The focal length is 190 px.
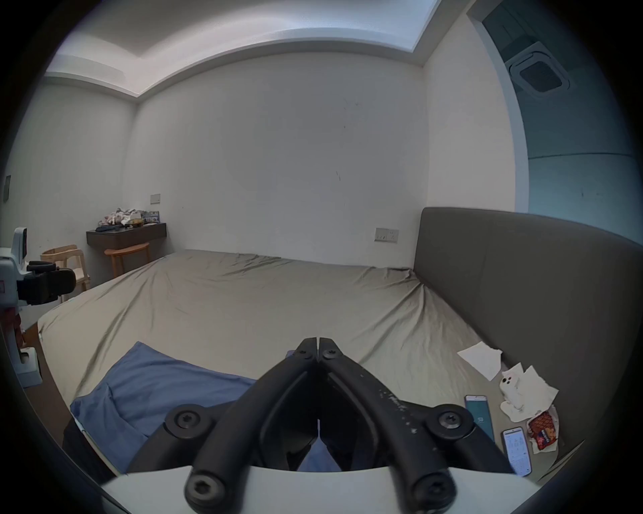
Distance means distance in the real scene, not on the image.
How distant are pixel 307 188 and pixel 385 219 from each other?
1.984ft

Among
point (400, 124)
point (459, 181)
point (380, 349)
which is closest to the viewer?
point (380, 349)

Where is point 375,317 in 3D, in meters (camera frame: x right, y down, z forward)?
(0.219, 0.242, 0.723)

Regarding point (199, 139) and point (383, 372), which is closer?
point (383, 372)

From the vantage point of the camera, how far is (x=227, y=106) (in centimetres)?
114.4

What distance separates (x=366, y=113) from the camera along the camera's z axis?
112.4 centimetres

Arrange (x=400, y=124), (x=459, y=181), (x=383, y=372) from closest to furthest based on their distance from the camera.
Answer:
(x=383, y=372)
(x=459, y=181)
(x=400, y=124)

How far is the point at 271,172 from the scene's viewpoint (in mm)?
1283

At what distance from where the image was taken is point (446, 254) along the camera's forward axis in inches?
34.85

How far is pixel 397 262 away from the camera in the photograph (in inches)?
54.63

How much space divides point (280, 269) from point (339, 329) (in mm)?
679

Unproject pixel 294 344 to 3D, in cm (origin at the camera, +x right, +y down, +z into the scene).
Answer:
(-8.4, 26.7, 54.5)

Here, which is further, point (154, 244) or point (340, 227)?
point (154, 244)

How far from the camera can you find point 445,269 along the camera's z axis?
0.886 meters

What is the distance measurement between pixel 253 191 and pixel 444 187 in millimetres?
1346

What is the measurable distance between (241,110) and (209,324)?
5.147ft

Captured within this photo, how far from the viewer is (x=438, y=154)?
1.033m

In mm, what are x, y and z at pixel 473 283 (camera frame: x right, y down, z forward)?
(647, 111, 641)

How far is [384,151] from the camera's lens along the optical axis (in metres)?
1.191

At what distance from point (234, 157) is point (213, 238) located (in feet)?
2.253

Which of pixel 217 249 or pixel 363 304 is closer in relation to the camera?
pixel 363 304

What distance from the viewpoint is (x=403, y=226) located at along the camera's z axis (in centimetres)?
131.7

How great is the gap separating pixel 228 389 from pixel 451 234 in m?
1.113
